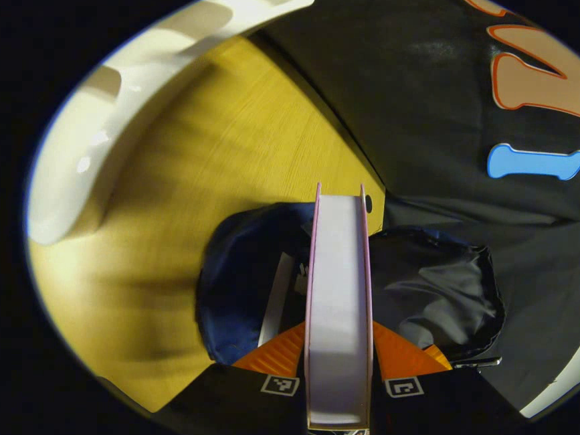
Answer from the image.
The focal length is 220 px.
1. So how far is the book at pixel column 338, row 299 from the spot at pixel column 397, row 374?
That's roughly 5.8cm.
2. camera to the spot at pixel column 358, row 176 distance pls
I'd say 52.9cm.
3. The book at pixel column 338, row 299 or the spot at pixel column 374, row 385: which one is farther away from the camera?
The book at pixel column 338, row 299.
